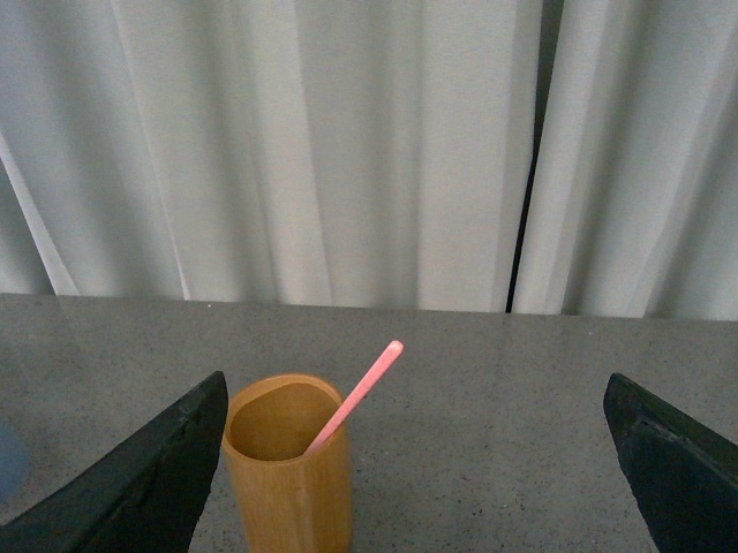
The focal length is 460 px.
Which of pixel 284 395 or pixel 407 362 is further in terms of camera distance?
pixel 407 362

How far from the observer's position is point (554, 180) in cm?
52.8

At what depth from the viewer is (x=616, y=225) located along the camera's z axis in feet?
1.883

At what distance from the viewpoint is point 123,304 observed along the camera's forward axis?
66.2cm

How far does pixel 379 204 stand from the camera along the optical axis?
587 mm

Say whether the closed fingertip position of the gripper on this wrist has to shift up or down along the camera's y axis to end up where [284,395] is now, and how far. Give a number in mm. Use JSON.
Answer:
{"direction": "down", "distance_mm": 59}

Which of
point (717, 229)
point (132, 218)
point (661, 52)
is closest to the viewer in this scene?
point (661, 52)

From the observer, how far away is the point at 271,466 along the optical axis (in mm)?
262

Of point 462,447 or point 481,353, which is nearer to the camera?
point 462,447

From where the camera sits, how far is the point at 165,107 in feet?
1.714

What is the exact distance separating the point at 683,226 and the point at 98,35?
748 millimetres

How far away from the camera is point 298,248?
23.91 inches

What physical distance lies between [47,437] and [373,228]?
1.383ft

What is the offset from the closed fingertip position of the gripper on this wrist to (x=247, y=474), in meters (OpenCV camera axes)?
(-0.080, 0.090, 0.167)

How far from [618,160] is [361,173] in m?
0.308

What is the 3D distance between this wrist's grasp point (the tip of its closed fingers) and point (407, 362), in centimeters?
44.8

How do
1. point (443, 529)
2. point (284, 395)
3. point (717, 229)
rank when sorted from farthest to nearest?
point (717, 229) > point (443, 529) > point (284, 395)

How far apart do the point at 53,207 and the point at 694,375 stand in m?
0.820

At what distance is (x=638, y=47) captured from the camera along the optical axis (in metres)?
0.487

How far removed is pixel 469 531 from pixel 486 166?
0.371 m

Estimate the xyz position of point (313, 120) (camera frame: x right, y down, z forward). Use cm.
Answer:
(-6.3, -18.0, 50.7)

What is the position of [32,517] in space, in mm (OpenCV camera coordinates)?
(-45, 31, 61)

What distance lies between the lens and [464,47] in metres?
0.461

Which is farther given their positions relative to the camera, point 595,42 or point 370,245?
point 370,245

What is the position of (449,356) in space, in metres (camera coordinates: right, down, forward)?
(0.094, 0.089, 0.551)

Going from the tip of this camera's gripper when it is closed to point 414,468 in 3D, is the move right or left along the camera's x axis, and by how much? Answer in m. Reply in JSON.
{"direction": "right", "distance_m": 0.032}

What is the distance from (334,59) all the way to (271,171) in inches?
6.00
